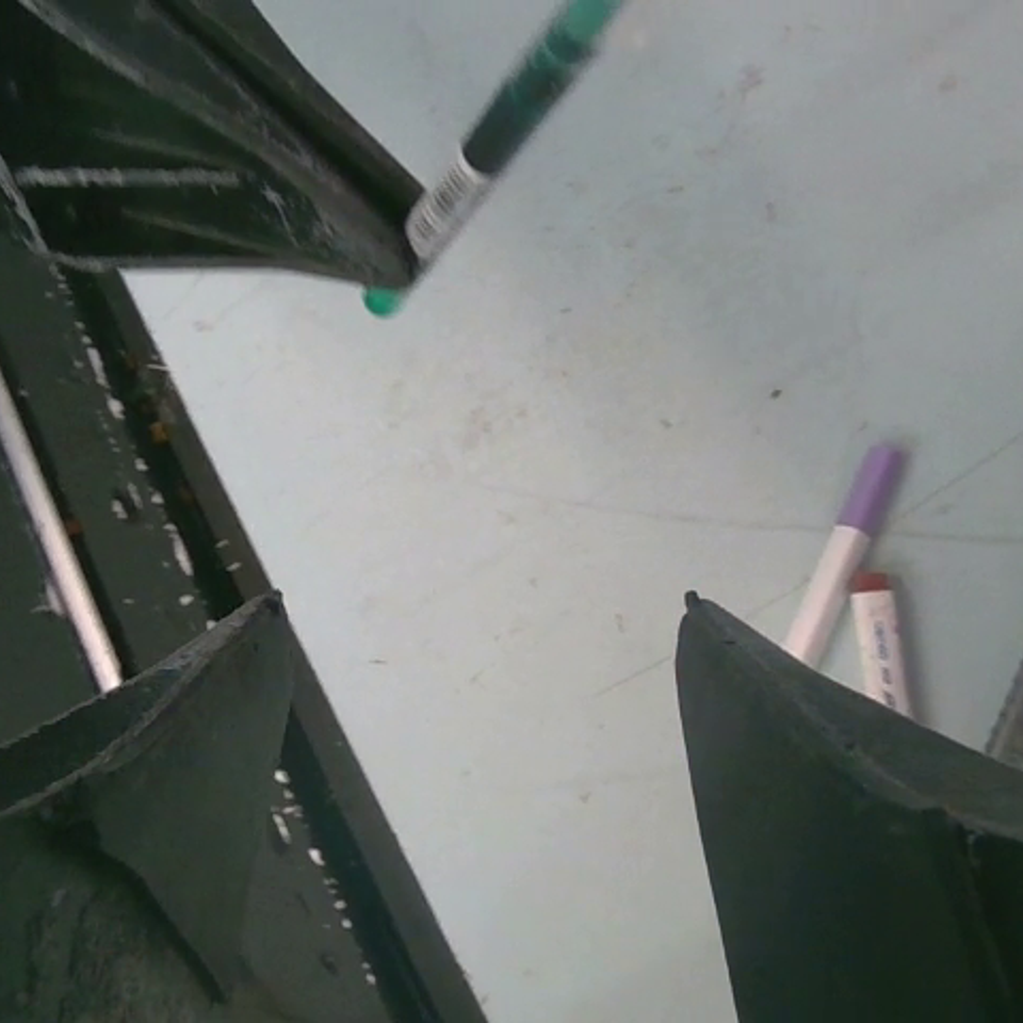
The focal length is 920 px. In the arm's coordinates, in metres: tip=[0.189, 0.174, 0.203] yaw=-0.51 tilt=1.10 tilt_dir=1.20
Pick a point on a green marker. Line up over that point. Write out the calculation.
Green marker: at (525, 101)
Spot straight below the gripper: (623, 653)
Gap right in the image ≈ 0.010 m (measured parallel to the ground, though from here the point appears left of the landing spot)
Gap up in the image ≈ 0.084 m
Image right, in the arm's axes = (cos(yaw), sin(yaw)) = (cos(-0.51), sin(-0.51)) = (0.873, -0.488)
Image up, in the arm's axes = (-sin(yaw), cos(yaw)) = (0.488, 0.873)
Move = gap right × image right + gap up × image up = 0.010 × (0.873, -0.488) + 0.084 × (0.488, 0.873) = (0.050, 0.068) m
Goal = tip + move = (0.189, 0.174) + (0.050, 0.068) = (0.239, 0.242) m
Length of the move = √(0.050² + 0.068²) = 0.084 m
Lined up already (within 0.02 m)? 0.084 ≥ 0.02, so no
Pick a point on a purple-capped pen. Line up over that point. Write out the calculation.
Purple-capped pen: at (877, 480)
Spot straight below the gripper: (623, 653)
Gap right in the image ≈ 0.090 m
Gap up in the image ≈ 0.057 m
Image right, in the arm's axes = (cos(yaw), sin(yaw)) = (cos(-0.51), sin(-0.51)) = (0.873, -0.488)
Image up, in the arm's axes = (-sin(yaw), cos(yaw)) = (0.488, 0.873)
Move = gap right × image right + gap up × image up = 0.090 × (0.873, -0.488) + 0.057 × (0.488, 0.873) = (0.106, 0.006) m
Goal = tip + move = (0.189, 0.174) + (0.106, 0.006) = (0.295, 0.180) m
Length of the move = √(0.106² + 0.006²) = 0.106 m
Lined up already (within 0.02 m)? 0.106 ≥ 0.02, so no
